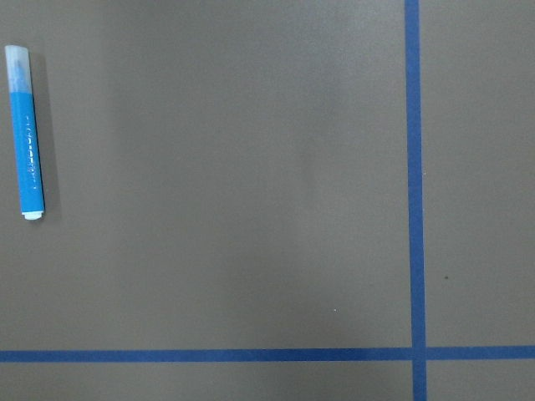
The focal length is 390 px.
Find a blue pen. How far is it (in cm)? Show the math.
Pixel: (25, 134)
Edge pixels: (16, 45), (33, 220)
Span in the image = √((33 − 16)² + (220 − 45)²) = 176 px
Actual span ≈ 13.5 cm
Depth = focal length × actual span / span in the image = 390 × 13.5 / 176 = 29.9 cm
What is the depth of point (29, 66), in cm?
30.4
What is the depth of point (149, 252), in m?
0.305
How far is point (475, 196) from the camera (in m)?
0.280
